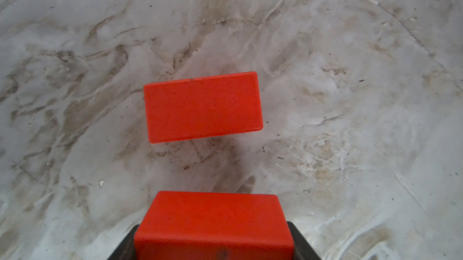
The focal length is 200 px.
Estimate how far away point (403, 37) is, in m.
0.138
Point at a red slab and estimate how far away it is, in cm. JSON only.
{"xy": [211, 105], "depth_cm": 10.5}
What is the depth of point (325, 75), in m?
0.137
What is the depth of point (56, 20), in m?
0.135
